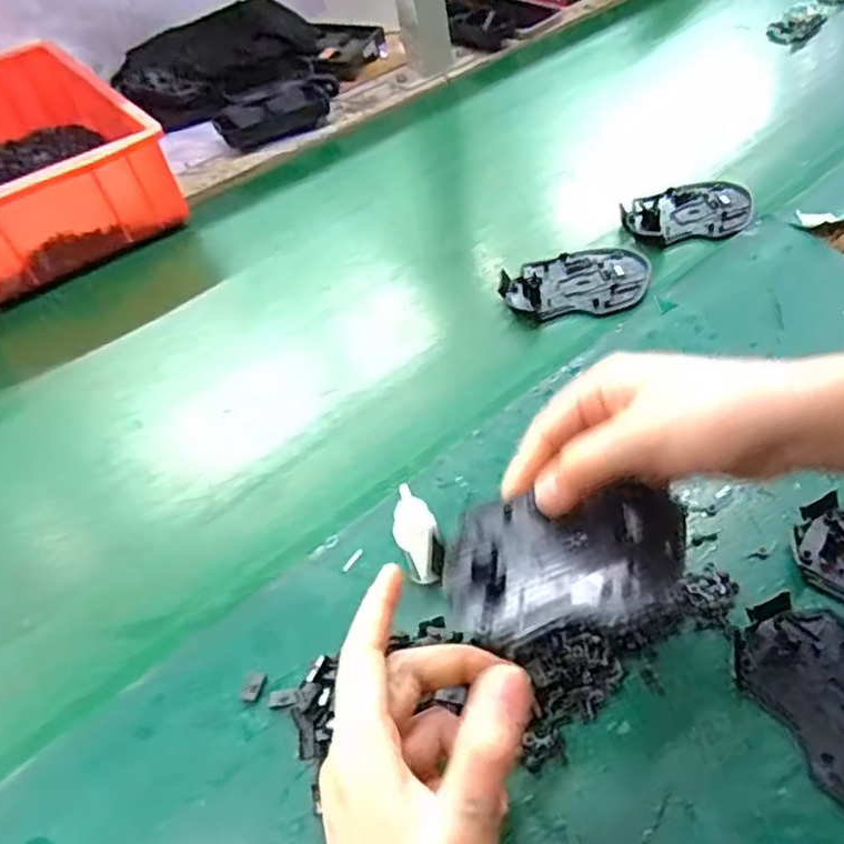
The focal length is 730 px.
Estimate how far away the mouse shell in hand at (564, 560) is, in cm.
31.3
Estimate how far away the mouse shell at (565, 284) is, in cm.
55.9
